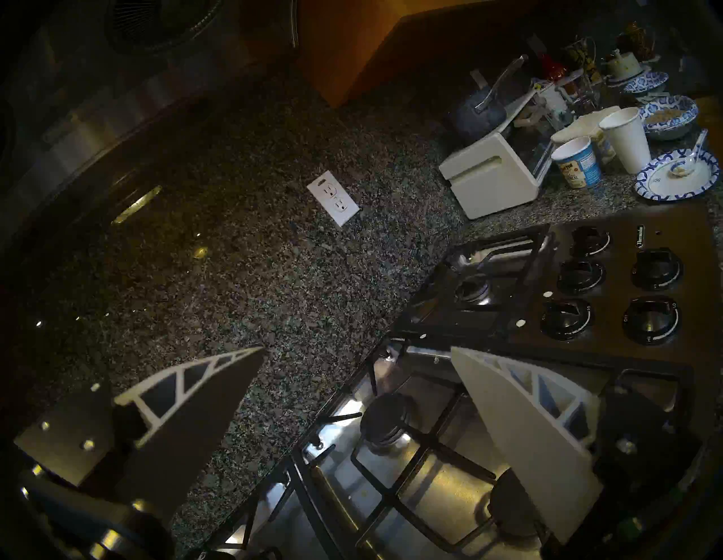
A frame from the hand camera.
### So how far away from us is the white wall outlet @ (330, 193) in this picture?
Around 59.7 cm

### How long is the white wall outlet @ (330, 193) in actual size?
Around 11.2 cm

